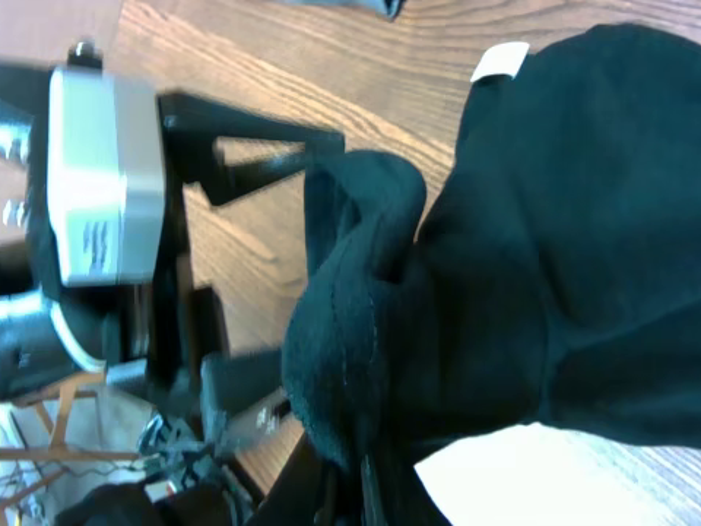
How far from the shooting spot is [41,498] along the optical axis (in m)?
2.40

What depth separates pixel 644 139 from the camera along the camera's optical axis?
10.24 inches

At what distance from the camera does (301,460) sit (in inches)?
2.73

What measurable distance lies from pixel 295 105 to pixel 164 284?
0.32 m

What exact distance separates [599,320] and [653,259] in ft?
0.14

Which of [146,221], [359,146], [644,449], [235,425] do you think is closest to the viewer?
[146,221]

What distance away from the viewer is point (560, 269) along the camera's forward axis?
0.26m

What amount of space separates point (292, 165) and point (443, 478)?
26.4 centimetres

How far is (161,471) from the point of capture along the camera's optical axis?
0.50 meters

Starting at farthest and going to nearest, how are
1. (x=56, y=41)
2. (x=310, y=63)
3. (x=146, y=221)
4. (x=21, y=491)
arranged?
(x=21, y=491)
(x=56, y=41)
(x=310, y=63)
(x=146, y=221)

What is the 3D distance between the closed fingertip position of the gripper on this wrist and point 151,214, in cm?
6.8

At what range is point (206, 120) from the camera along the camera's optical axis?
0.19 metres

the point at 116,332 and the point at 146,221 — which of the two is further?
the point at 116,332

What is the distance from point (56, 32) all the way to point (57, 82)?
67.3 centimetres

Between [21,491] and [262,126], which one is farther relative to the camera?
[21,491]

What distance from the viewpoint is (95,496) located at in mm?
368

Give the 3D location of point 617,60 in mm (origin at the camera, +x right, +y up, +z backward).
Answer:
(158, 120, -279)

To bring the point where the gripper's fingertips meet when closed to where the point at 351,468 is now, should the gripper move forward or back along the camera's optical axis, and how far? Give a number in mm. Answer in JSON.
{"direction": "back", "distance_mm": 23}

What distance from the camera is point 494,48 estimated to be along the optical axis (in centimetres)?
33.8

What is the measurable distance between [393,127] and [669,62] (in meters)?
0.19

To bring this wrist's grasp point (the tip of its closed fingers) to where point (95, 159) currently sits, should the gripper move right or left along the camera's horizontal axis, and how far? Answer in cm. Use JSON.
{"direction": "left", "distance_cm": 5.7}

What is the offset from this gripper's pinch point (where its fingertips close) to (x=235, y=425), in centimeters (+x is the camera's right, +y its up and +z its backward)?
(-3.4, -1.5, -5.0)

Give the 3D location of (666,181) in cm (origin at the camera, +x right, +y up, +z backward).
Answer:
(16.7, 4.3, -24.9)

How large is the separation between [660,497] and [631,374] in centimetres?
9.2

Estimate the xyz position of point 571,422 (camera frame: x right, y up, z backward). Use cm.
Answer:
(12.3, -8.9, -26.2)

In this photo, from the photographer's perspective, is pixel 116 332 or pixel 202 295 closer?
pixel 116 332

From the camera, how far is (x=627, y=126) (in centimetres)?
26.5
